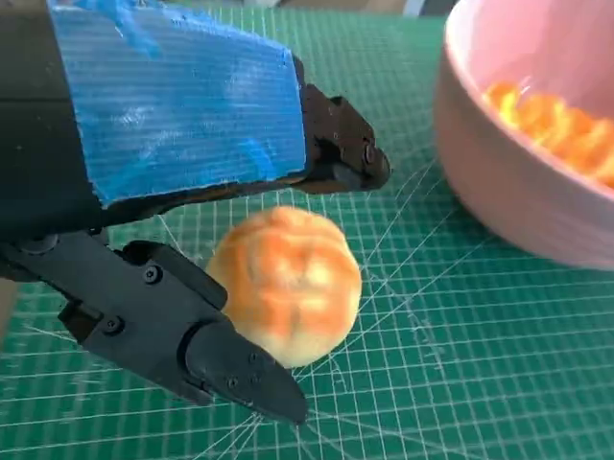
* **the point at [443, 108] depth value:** 0.185 meters.
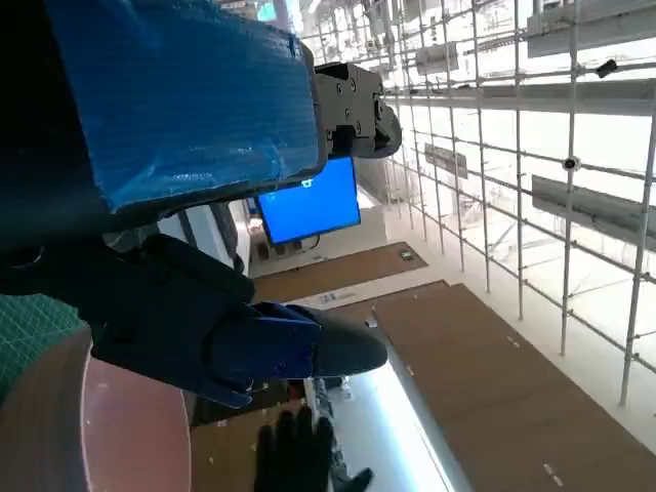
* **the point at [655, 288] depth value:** 2.435 meters.
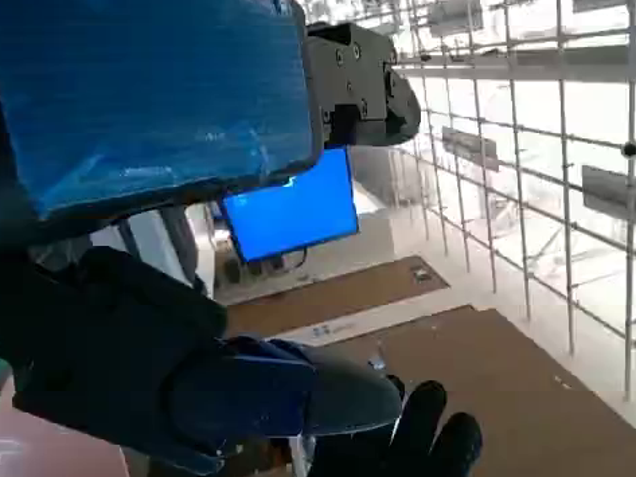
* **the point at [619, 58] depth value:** 2.613 meters.
